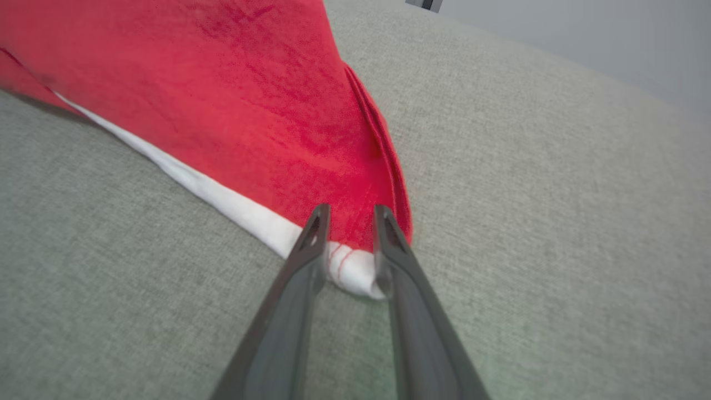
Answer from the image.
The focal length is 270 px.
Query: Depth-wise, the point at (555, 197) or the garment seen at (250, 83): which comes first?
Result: The garment seen at (250, 83)
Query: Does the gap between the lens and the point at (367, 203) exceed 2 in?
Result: Yes
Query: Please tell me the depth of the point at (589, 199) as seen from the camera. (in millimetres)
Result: 136 mm
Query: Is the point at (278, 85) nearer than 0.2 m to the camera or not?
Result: Yes
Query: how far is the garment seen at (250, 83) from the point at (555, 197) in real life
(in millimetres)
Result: 152 mm
